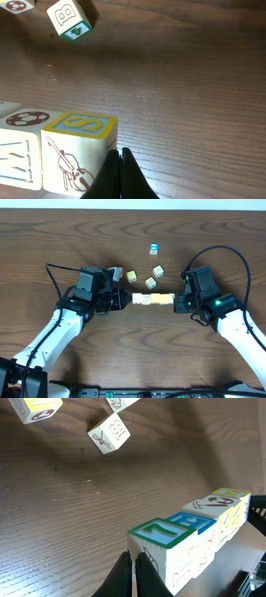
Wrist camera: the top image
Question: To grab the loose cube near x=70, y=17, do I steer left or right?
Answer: Left

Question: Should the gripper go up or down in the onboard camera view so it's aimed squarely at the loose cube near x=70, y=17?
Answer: Up

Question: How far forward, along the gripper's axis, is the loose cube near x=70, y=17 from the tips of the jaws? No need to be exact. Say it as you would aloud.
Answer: Thirteen centimetres

